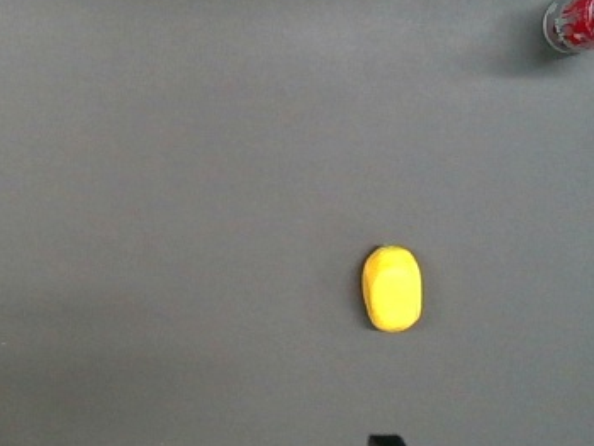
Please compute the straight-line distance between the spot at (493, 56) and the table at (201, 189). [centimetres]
28.9
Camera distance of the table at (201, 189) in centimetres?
61.0
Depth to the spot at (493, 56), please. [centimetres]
61.3
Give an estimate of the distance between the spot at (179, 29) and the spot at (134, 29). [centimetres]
4.0
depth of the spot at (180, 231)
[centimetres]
61.4
